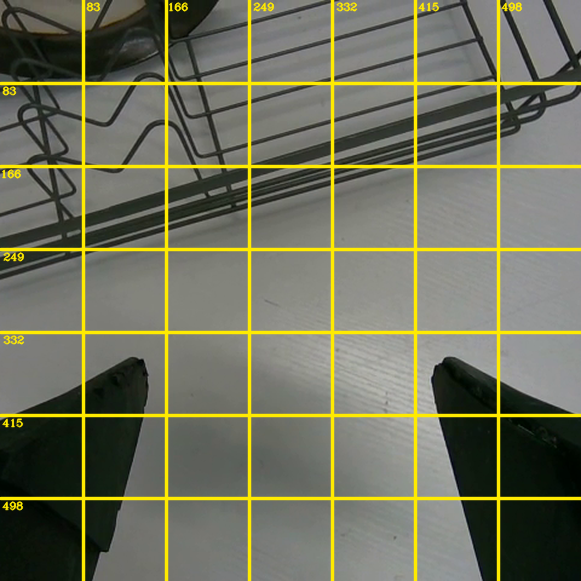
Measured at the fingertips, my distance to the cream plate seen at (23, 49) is 28.4 centimetres.
